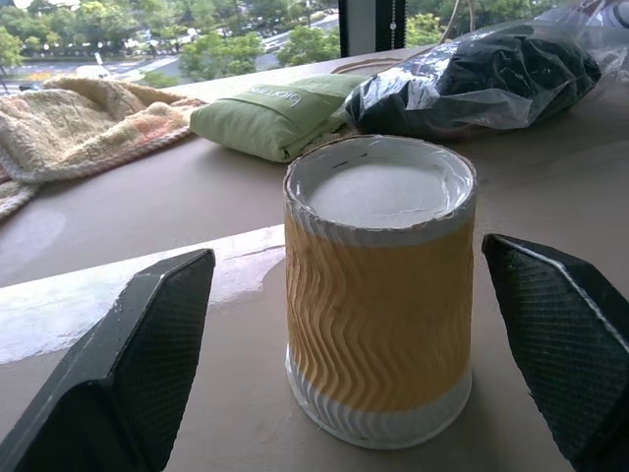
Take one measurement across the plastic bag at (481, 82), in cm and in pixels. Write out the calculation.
Actual span ≈ 19.1 cm
Edges: (347, 111), (593, 59)
Span in pixels = √((593 − 347)² + (111 − 59)²) = 251 px
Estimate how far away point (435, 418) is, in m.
0.11
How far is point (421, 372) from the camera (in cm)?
10.3
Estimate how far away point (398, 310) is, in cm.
9.4
